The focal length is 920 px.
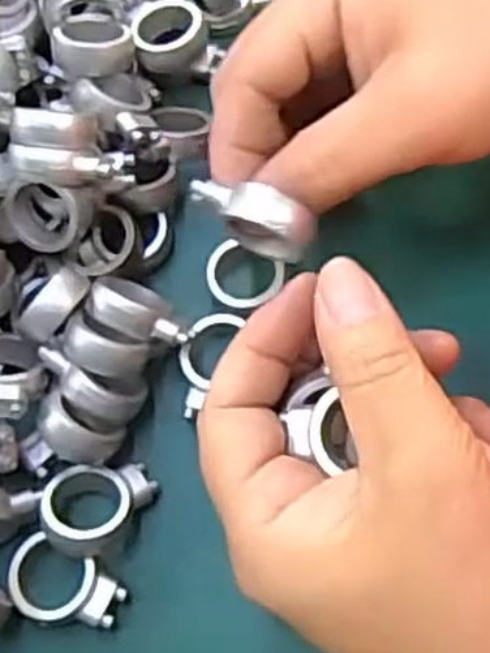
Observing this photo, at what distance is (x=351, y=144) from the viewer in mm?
232

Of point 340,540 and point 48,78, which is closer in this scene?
point 340,540

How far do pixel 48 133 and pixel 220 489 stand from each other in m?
0.12

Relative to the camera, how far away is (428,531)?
0.19 m

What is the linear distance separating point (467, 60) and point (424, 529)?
0.381 ft

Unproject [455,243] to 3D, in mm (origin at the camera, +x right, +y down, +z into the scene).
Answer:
(69, -27, 299)

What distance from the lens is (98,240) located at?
0.31m

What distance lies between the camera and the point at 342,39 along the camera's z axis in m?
0.24

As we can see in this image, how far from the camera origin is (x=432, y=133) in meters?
0.23

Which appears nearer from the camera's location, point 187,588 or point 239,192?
point 239,192

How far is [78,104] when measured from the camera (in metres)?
0.30

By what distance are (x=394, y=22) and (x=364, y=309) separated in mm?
76

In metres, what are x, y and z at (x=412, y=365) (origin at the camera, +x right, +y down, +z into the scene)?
(0.038, 0.009, 0.208)

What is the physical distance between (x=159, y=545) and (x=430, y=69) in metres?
0.16

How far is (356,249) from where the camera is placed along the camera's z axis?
295 mm

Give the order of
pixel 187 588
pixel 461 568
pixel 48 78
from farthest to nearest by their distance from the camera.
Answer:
1. pixel 48 78
2. pixel 187 588
3. pixel 461 568

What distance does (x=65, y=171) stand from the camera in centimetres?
27.4

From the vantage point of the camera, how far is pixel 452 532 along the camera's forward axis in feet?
0.63

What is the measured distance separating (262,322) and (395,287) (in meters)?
0.08

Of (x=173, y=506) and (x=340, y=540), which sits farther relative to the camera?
(x=173, y=506)

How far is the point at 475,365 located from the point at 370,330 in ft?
0.28

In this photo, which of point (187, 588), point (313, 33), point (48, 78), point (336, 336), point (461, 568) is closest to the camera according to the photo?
point (461, 568)

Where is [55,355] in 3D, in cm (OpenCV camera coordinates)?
(-5.7, 0.8, 28.1)
